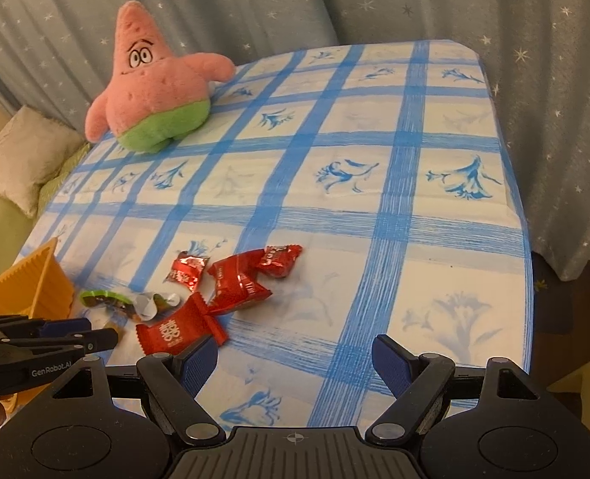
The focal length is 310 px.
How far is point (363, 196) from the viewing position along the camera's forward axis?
0.886 feet

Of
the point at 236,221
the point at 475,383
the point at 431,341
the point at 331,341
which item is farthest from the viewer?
the point at 236,221

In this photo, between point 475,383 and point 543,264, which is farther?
point 543,264

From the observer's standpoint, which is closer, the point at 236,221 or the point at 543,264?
the point at 236,221

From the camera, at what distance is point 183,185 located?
1.245 feet

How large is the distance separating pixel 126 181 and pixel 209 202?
0.212 metres

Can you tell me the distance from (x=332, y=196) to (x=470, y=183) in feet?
0.407

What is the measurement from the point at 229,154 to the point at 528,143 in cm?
69.5

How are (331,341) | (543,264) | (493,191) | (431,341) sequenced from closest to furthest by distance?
1. (431,341)
2. (331,341)
3. (493,191)
4. (543,264)

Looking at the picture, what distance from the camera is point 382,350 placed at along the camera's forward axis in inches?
4.65

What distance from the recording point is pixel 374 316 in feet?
0.669

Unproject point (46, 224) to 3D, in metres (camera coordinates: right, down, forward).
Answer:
(-0.509, -0.042, 0.508)

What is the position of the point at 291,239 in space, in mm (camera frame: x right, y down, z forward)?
(-3, 0, 268)

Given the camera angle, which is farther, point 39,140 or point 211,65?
point 39,140

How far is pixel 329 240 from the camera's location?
10.01 inches

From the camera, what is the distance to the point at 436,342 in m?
0.178

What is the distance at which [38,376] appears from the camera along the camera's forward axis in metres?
0.135

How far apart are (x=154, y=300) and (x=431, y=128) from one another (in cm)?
31.5

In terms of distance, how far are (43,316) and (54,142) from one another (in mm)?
1168

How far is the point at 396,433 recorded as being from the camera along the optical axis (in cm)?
5.4

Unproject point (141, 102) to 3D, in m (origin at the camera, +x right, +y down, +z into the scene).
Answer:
(-0.212, -0.195, 0.378)

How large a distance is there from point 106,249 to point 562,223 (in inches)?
42.55

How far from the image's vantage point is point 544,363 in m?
0.681
